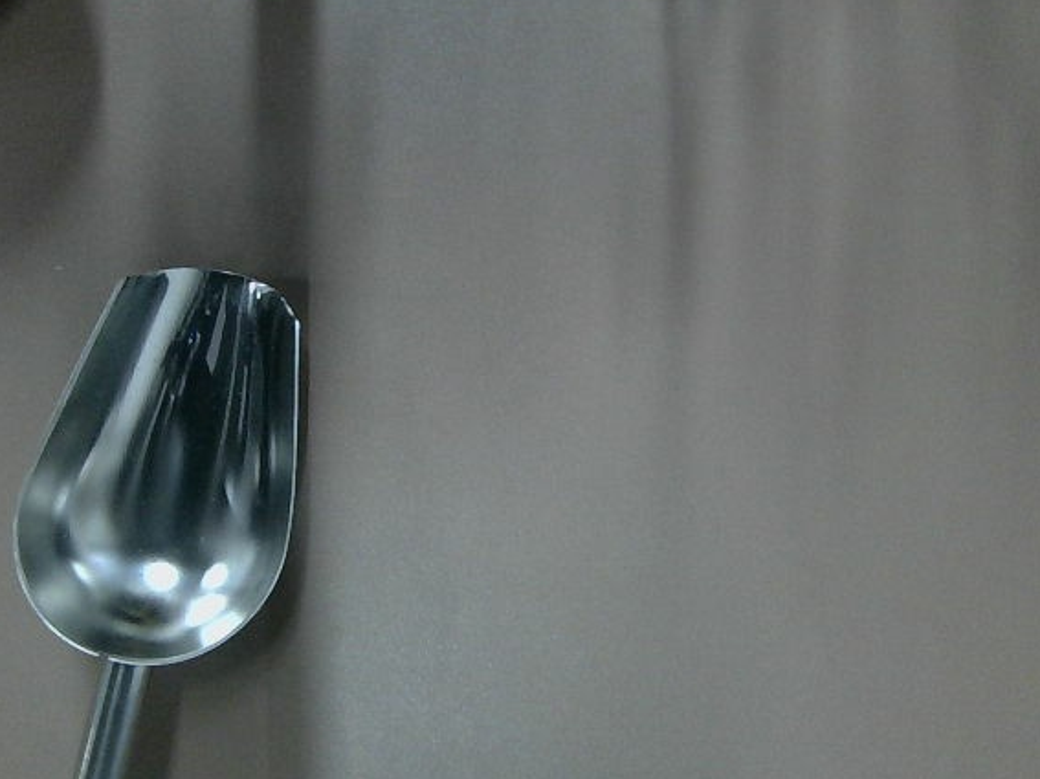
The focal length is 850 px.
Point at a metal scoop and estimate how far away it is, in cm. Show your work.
Position in the image: (158, 495)
Endpoints: (19, 502), (262, 606)
Size in pixels = sqrt((262 - 19)**2 + (606 - 502)**2) = 264 px
True size ~ 9.5 cm
Depth = focal length * true size / size in pixels = 850 * 9.5 / 264 = 30.6 cm
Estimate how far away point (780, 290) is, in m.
0.346
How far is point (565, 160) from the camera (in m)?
0.339
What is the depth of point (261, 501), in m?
0.327
